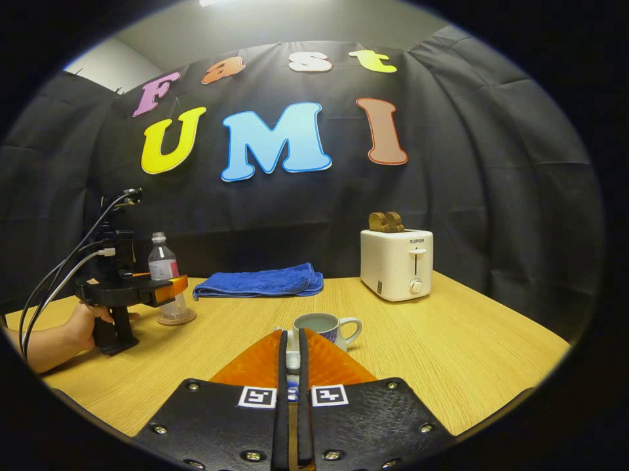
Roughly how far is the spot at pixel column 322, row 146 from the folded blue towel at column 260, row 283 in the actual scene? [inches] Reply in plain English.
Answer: It comes to 19.5 inches.
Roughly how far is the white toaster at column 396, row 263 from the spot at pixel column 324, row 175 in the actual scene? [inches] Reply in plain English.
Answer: It comes to 14.5 inches.
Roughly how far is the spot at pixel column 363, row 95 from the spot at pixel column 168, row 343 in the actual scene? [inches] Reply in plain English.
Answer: It comes to 38.5 inches.
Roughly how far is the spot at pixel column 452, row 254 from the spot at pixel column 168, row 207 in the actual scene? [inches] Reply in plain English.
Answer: It comes to 39.4 inches.
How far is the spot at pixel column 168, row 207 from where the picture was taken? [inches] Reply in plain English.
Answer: Its depth is about 23.6 inches.
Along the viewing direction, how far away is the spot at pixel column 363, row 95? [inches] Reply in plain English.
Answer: 23.6 inches.
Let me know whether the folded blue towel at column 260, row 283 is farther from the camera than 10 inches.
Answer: yes
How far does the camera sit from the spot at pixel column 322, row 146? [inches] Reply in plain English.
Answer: That's 23.7 inches.
